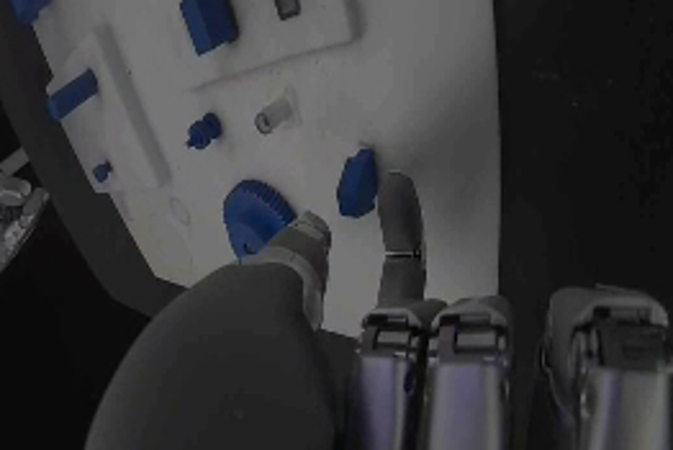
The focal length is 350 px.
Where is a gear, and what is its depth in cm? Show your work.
Pixel: (253, 209)
Endpoints: (228, 234), (279, 190)
Apparent size = sqrt((279 - 228)^2 + (234 - 190)^2) = 67 px
Actual size ≈ 4.3 cm
Depth = focal length * actual size / apparent size = 350 * 4.3 / 67 = 22.5 cm
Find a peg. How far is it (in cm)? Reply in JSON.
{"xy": [360, 183], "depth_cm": 14.7}
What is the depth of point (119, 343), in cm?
138.1
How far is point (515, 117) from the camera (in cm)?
12.1
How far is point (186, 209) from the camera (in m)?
0.276
